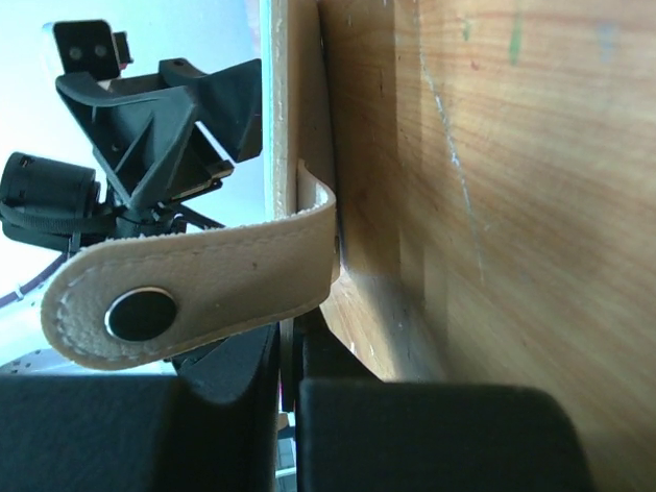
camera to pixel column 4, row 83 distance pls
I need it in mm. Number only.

630

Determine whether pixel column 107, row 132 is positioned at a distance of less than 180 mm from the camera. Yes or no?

No.

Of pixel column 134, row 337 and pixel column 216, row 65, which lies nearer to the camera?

pixel column 134, row 337

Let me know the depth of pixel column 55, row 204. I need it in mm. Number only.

327

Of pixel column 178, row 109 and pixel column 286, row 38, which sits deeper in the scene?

pixel column 178, row 109

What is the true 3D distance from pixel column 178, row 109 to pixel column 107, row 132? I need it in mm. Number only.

62

